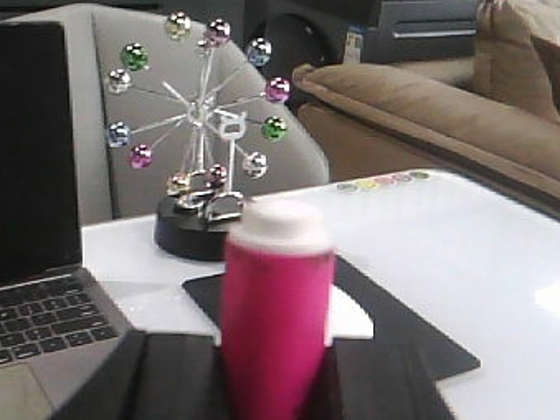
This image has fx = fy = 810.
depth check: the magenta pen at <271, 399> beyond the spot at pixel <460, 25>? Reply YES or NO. NO
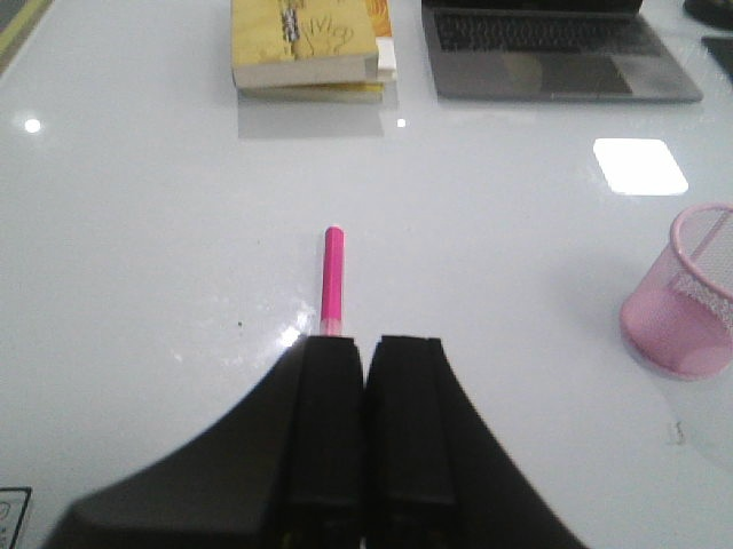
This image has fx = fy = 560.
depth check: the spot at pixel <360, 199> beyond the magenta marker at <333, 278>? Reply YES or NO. YES
